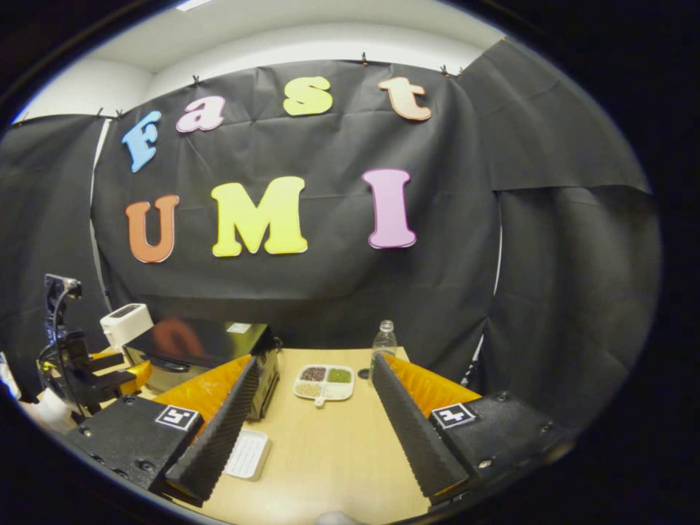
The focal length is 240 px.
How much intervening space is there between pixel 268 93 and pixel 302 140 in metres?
0.316

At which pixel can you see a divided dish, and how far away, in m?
[323,383], 0.527 m

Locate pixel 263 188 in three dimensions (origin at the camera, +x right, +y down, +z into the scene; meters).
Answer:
(-0.287, -0.292, 0.726)

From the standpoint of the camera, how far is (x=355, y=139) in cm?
71.2

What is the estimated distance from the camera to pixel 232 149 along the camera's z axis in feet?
2.264

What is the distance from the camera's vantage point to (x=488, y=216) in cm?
75.8

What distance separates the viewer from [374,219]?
75.1 cm

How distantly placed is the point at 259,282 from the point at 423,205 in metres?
0.641

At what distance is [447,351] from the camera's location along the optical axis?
2.773ft

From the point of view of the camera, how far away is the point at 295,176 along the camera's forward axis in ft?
2.389

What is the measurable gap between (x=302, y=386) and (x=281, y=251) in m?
0.489

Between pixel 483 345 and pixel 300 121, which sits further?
pixel 483 345

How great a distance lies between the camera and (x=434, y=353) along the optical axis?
84.5 cm

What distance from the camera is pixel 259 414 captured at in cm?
39.2

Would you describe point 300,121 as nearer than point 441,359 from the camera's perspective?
Yes

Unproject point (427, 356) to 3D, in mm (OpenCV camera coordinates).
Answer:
(331, 425, 847)

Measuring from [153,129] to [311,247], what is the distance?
3.290 feet
